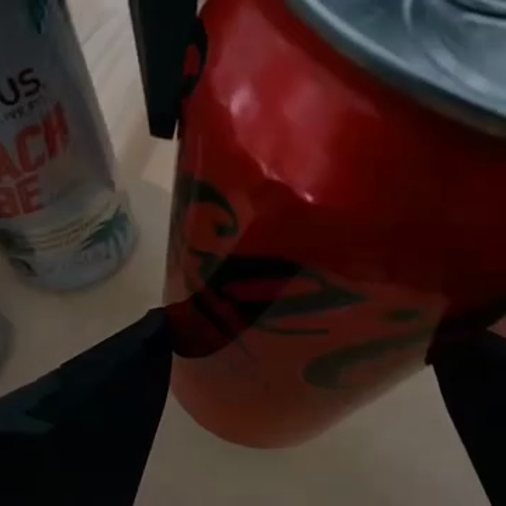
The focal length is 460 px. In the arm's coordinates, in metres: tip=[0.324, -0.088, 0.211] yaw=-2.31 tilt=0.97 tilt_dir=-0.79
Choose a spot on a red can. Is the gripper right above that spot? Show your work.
Red can: pixel (394, 196)
Spot straight below the gripper: (306, 336)
Gap right in the picture ~ 0.000 m
Gap up in the picture ~ -0.012 m (as if seen from straight overhead; perspective puts the point's pixel above the landing spot)
Picture right, in the arm's axes = (cos(yaw), sin(yaw)) = (cos(-2.31), sin(-2.31)) = (-0.674, -0.739)
Picture up, in the arm's axes = (-sin(yaw), cos(yaw)) = (0.739, -0.674)
Move = gap right * picture right + gap up * picture up = 0.000 * (-0.674, -0.739) + (-0.012) * (0.739, -0.674) = (-0.009, 0.008) m
New position = tip + move = (0.324, -0.088) + (-0.009, 0.008) = (0.315, -0.080) m
Distance to move = sqrt((-0.009)**2 + 0.008**2) = 0.012 m
Lined up (within 0.02 m)? 0.012 < 0.02, so yes
